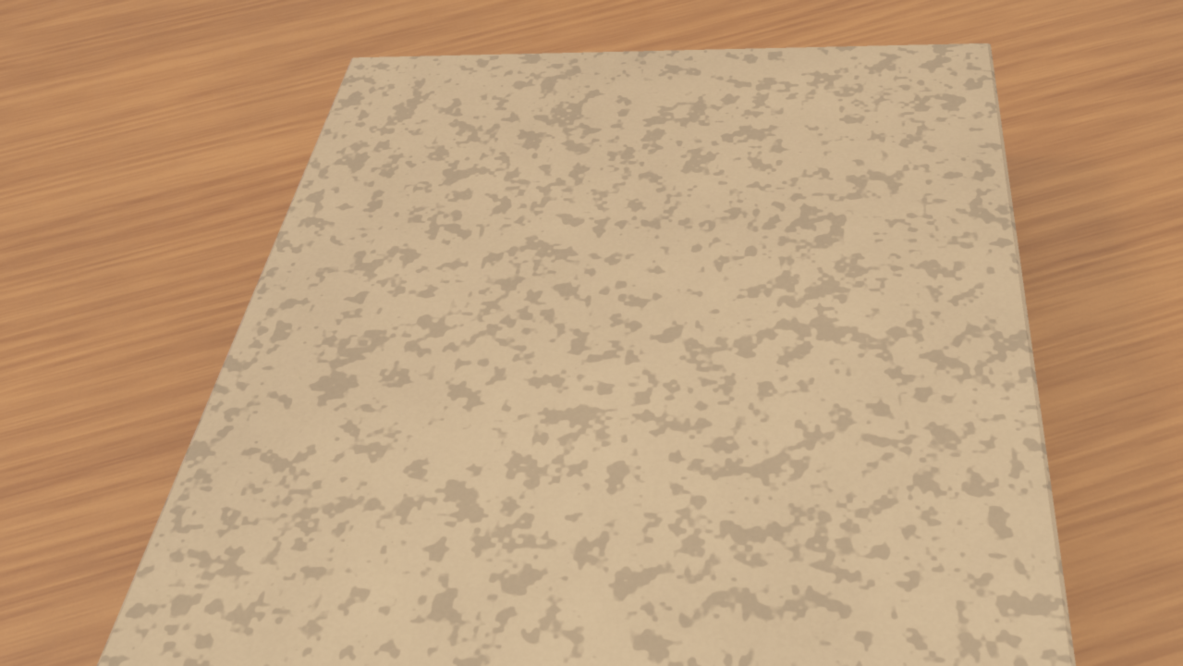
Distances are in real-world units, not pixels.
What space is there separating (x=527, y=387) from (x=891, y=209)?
7.8 cm

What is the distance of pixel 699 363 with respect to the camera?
0.824 feet

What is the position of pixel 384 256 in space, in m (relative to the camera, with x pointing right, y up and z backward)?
(-0.040, 0.015, -0.281)

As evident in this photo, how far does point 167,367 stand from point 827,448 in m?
0.148

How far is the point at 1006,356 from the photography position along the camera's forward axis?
9.65 inches

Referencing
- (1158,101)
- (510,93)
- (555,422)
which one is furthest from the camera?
(1158,101)

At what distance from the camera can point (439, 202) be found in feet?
0.957

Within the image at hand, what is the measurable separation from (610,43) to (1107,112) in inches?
4.91

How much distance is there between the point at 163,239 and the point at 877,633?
20.4 cm

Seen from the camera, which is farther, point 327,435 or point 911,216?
point 911,216

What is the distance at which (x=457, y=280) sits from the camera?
0.274 meters

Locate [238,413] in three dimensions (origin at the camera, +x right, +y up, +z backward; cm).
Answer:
(-6.1, -1.4, -25.4)

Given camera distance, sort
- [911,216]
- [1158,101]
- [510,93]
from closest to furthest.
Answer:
1. [911,216]
2. [510,93]
3. [1158,101]

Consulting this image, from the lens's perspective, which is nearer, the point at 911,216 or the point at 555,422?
the point at 555,422

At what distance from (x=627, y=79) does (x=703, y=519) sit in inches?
4.83

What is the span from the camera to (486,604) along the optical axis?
8.63 inches

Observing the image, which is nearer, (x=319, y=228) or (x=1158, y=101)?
(x=319, y=228)

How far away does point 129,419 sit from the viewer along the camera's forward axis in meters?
0.299

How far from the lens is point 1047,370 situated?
0.283 meters

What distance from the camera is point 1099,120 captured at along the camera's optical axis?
338 millimetres

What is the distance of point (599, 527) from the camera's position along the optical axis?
228mm

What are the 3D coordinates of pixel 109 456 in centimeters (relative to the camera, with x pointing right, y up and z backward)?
(-9.6, -2.5, -29.2)
